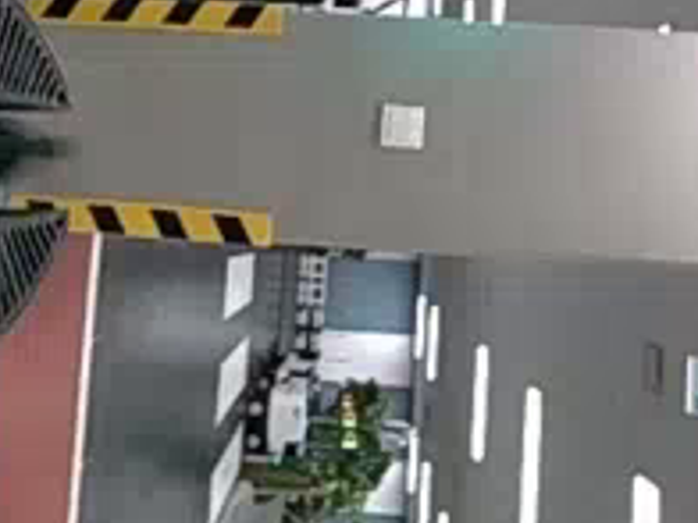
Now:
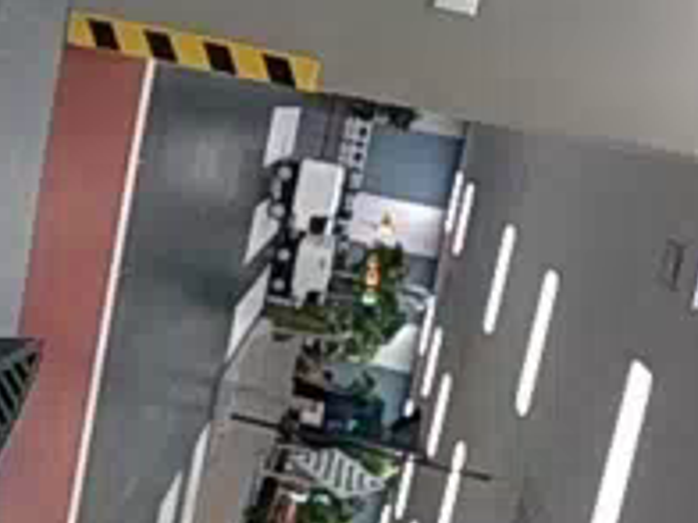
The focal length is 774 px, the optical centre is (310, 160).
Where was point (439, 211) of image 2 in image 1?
[407, 338]
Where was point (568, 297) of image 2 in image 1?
[554, 413]
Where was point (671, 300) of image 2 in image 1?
[661, 406]
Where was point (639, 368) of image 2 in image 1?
[643, 483]
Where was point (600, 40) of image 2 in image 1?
[548, 158]
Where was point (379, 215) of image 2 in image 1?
[347, 350]
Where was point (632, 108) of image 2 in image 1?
[592, 221]
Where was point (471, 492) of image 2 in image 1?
out of view
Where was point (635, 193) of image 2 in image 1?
[602, 298]
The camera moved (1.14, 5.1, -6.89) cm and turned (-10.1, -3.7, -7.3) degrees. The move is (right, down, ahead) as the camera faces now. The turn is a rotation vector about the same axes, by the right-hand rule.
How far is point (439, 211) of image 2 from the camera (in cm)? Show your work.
In image 1: (407, 338)
Lens distortion: small
Without the rotation = (407, 338) rotated by (10.1, 3.7, 7.3) degrees = (441, 214)
Parallax in y = 214 - 211 = 3 px, too small to triangulate
Estimated depth ~ 1458.2 cm
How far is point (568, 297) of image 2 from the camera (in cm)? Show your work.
In image 1: (554, 413)
Lens distortion: small
Without the rotation = (554, 413) rotated by (10.1, 3.7, 7.3) degrees = (573, 304)
Parallax in y = 304 - 297 = 7 px, too small to triangulate
Estimated depth ~ 598.3 cm
